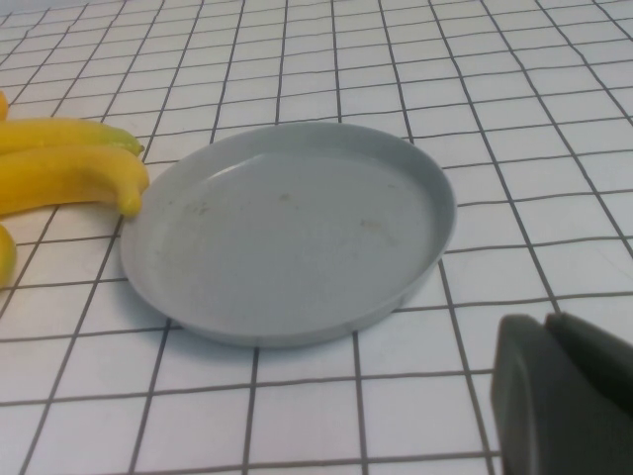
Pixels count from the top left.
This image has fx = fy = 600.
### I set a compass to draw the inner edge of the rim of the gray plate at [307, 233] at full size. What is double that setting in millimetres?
183 millimetres

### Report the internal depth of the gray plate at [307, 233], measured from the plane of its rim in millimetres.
15 millimetres

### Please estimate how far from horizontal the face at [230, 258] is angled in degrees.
1 degree

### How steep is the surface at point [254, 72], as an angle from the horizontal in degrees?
0 degrees

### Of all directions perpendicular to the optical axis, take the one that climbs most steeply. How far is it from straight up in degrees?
40 degrees

